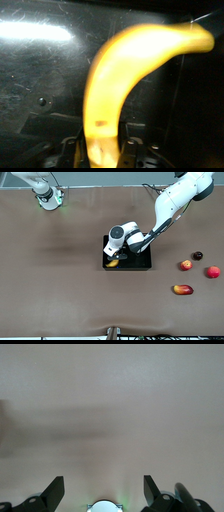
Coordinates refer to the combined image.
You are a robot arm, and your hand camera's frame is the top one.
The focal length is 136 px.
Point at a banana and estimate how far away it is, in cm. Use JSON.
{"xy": [119, 88], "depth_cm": 10.9}
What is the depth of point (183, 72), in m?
0.14
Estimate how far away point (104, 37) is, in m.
0.14
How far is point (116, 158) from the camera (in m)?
0.12
